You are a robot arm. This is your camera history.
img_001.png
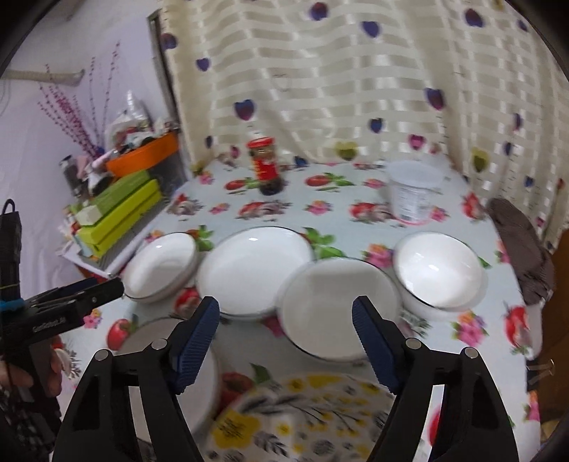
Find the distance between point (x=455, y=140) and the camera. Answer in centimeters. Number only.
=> 38.7
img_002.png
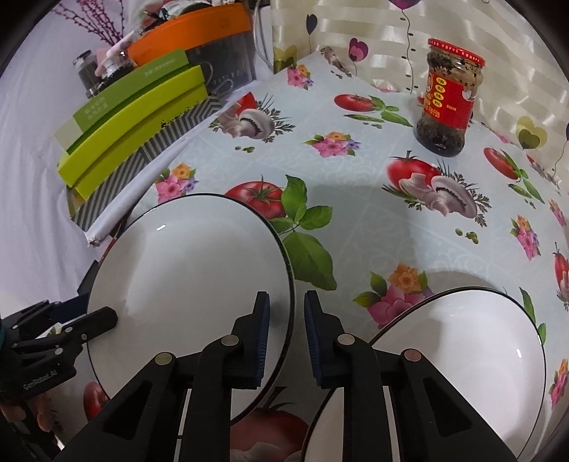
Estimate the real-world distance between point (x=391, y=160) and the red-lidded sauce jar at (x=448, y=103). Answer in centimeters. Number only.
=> 9.6
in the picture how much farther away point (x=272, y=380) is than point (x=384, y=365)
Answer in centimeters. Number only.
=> 2.3
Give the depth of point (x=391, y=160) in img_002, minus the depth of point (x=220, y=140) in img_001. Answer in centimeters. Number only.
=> -44.2
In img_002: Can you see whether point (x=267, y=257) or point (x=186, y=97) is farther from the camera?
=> point (x=186, y=97)
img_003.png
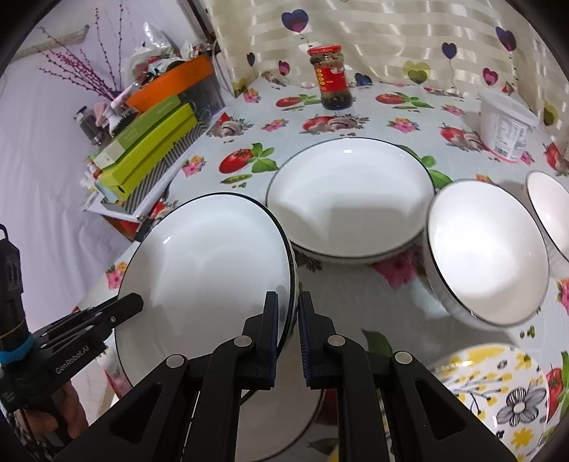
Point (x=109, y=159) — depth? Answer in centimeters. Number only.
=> 33.4
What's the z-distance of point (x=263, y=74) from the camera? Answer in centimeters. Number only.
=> 48.2
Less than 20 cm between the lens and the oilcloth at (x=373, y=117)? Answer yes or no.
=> No.
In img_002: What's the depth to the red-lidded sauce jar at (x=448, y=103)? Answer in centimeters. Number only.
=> 14.0
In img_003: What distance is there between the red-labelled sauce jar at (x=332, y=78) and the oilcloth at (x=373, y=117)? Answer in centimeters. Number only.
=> 10.6
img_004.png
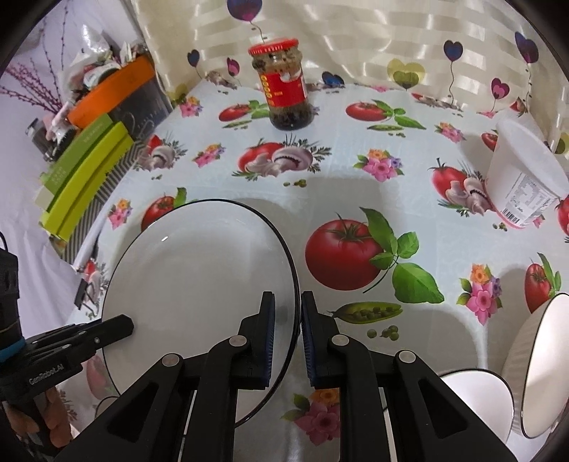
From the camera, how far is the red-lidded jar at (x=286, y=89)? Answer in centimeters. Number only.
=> 23.3
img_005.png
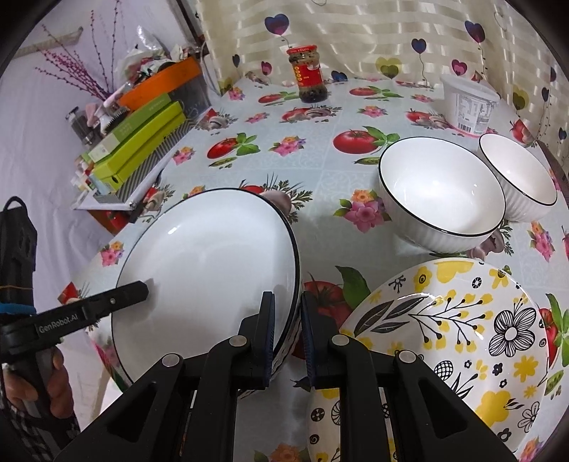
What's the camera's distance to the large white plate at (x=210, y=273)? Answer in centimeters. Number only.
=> 17.6
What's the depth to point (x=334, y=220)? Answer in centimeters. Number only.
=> 21.6
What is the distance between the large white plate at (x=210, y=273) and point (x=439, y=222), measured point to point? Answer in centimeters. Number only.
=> 21.8
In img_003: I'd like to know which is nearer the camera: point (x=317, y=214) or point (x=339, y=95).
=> point (x=317, y=214)
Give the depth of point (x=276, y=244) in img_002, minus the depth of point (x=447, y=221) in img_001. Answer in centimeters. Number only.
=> -20.7
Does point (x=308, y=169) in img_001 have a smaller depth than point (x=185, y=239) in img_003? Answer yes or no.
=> No.
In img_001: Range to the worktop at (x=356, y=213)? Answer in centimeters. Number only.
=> 40.4
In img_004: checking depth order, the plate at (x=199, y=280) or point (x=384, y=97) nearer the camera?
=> plate at (x=199, y=280)
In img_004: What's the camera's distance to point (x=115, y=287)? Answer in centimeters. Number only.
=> 15.3
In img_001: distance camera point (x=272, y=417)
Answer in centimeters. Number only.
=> 15.3
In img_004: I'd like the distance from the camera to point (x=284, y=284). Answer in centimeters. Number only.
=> 13.5
